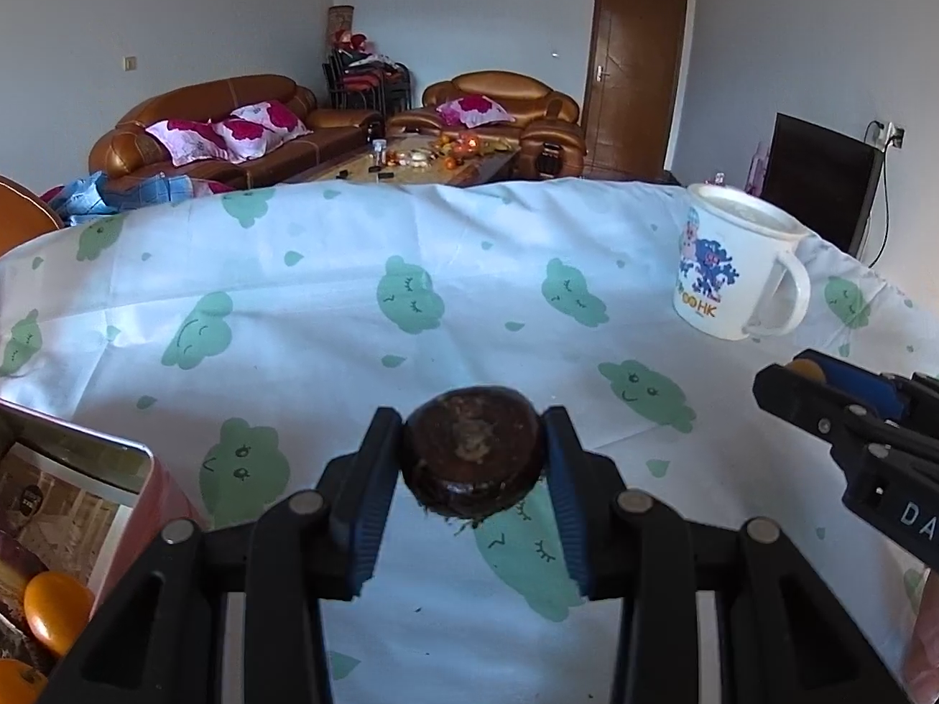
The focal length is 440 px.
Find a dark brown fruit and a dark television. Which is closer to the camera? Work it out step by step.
Dark brown fruit: at (473, 453), depth ≈ 10.2 cm
Dark television: at (820, 172), depth ≈ 115.5 cm
Comparison: 10.2 < 115.5
Closer: dark brown fruit
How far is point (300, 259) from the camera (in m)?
0.295
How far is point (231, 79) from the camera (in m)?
2.479
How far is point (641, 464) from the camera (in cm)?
19.2
